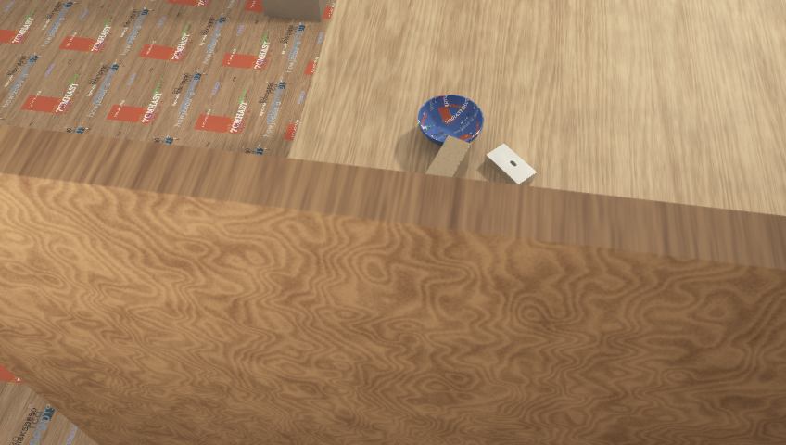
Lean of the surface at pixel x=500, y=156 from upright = 90°
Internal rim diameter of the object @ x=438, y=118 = 86 mm
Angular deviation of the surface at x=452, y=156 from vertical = 90°
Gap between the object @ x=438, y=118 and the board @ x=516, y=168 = 26 mm
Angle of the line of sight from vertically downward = 34°
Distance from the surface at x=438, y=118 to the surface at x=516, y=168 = 138 mm
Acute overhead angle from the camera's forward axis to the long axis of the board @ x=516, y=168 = 38°
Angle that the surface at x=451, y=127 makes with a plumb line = 90°
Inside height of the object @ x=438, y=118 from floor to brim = 29 mm
